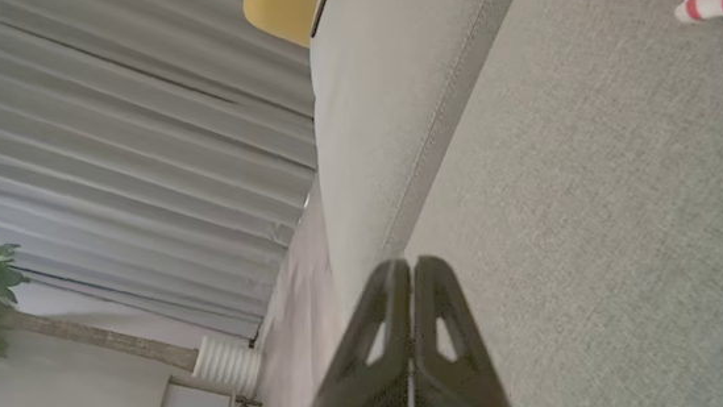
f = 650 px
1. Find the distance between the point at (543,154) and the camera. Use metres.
0.276 metres
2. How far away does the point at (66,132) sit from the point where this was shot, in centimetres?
388.8 centimetres
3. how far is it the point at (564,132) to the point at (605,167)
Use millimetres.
41 millimetres
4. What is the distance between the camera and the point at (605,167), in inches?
9.0 inches
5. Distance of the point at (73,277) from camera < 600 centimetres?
yes
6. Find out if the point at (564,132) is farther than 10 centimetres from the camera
yes
